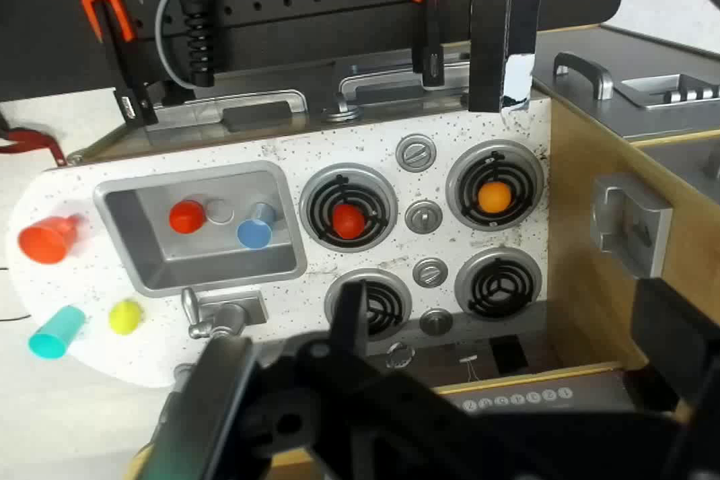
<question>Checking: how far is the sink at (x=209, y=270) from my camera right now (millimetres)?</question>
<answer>About 745 millimetres from the camera.</answer>
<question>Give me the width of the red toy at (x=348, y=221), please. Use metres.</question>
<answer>Something like 0.05 metres.</answer>
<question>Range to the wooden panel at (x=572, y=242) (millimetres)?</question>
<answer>I'd estimate 616 millimetres.</answer>
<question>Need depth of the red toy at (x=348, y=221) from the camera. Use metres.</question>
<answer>About 0.65 metres from the camera.</answer>
